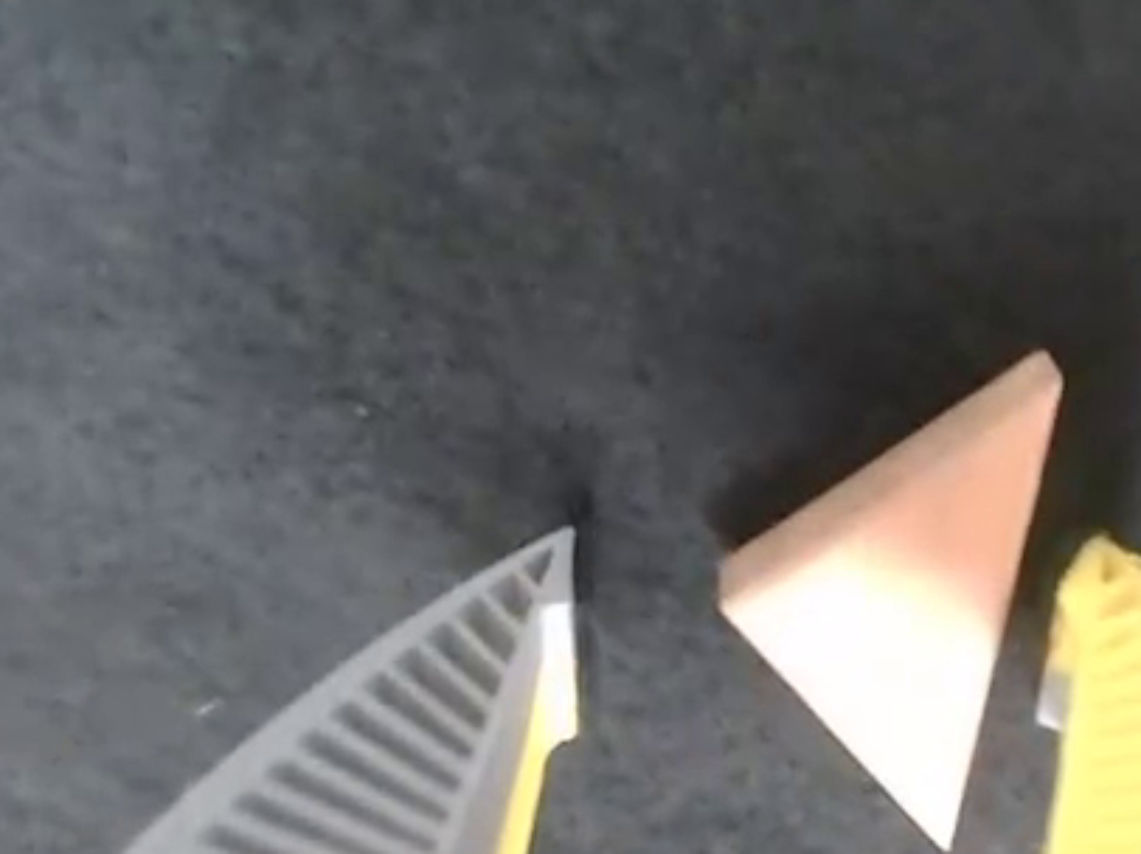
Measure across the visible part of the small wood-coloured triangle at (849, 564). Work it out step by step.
Actual span ≈ 2.3 cm
Edge pixels: (752, 541), (1008, 604)
Apparent span = √((1008 − 752)² + (604 − 541)²) = 264 px
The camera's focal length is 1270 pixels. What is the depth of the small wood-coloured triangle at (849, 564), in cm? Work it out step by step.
Distance = focal length × actual span ÷ apparent span = 1270 × 2.3 ÷ 264 = 11.1 cm
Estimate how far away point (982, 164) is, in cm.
9.9
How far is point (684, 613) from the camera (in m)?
0.117
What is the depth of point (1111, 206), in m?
0.100
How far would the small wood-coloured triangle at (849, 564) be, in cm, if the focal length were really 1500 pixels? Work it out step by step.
Distance = focal length × actual span ÷ apparent span = 1500 × 2.3 ÷ 264 = 13.1 cm
